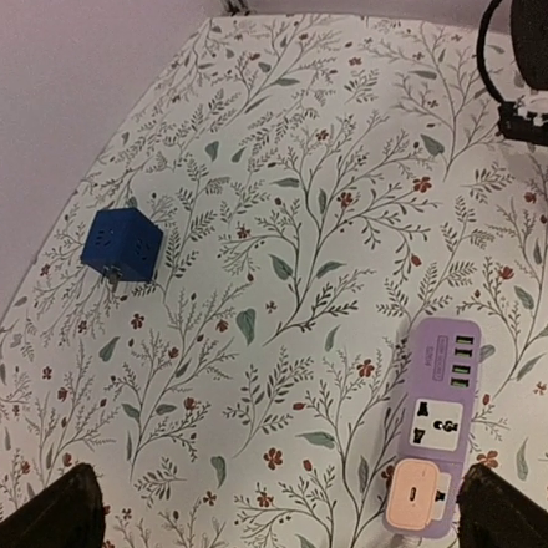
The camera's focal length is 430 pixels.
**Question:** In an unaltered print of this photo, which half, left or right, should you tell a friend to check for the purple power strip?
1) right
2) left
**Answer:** 1

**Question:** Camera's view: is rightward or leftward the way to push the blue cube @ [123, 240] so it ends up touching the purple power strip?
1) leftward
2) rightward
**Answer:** 2

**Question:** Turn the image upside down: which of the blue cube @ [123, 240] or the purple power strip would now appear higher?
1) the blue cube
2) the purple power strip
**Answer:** 2

